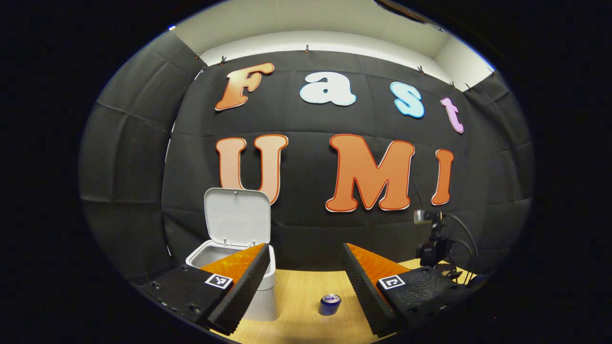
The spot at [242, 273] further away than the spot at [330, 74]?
No

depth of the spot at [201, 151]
About 636 mm

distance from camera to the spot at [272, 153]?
About 598 mm

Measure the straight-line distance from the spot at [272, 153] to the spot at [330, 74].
About 559 mm

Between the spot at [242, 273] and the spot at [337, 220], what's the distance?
About 562 mm

